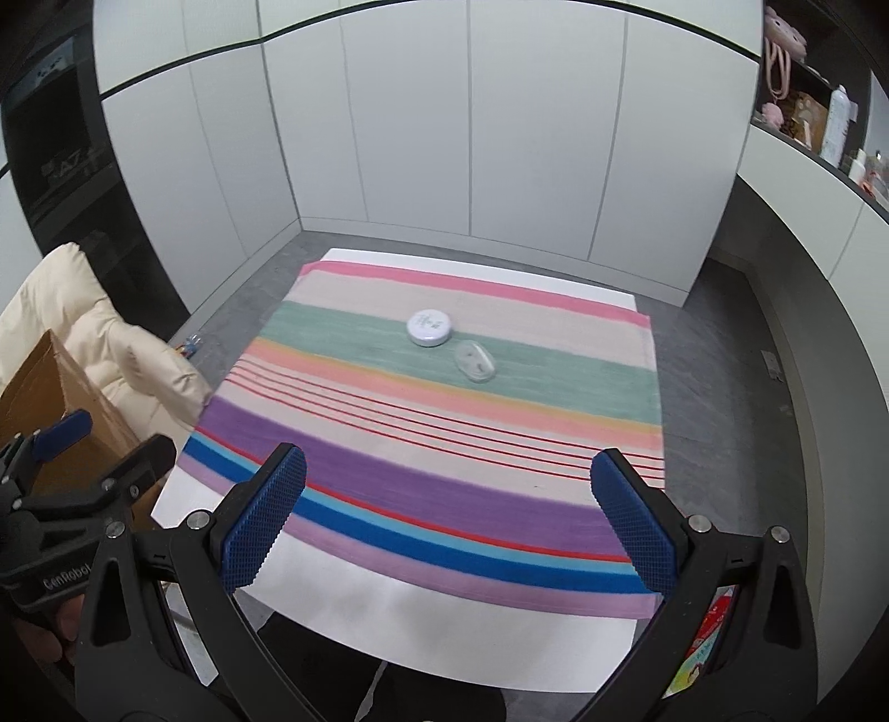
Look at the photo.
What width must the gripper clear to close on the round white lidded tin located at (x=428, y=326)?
Probably around 0.058 metres.
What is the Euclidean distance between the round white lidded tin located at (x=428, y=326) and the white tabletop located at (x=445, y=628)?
The distance is about 0.347 metres.
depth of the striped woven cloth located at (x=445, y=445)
Looks like 0.349 metres.
